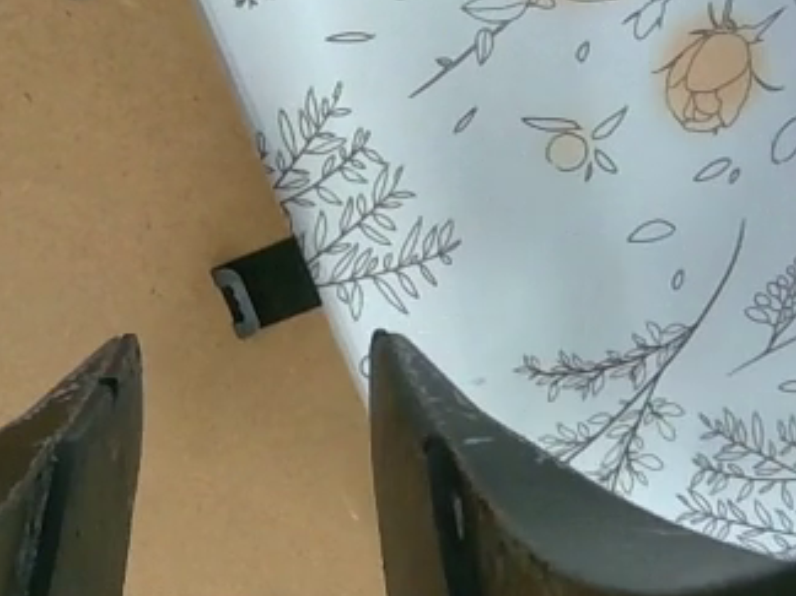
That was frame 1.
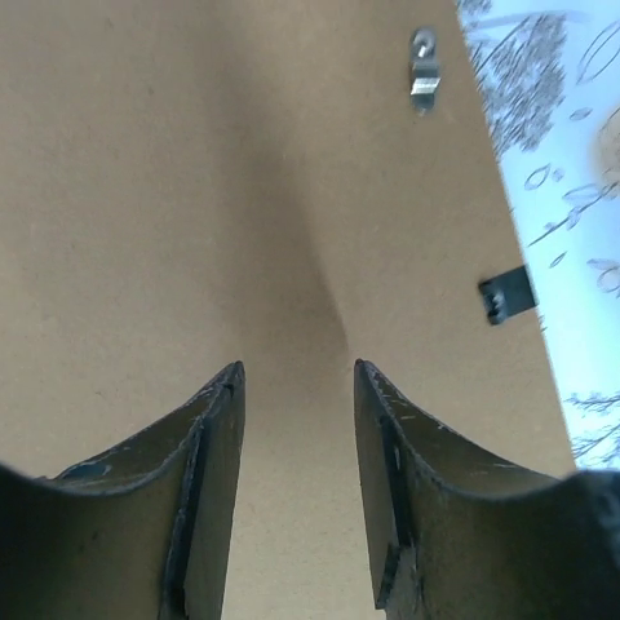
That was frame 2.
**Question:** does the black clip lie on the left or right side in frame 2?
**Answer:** Right.

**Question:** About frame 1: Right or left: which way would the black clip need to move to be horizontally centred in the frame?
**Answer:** Right.

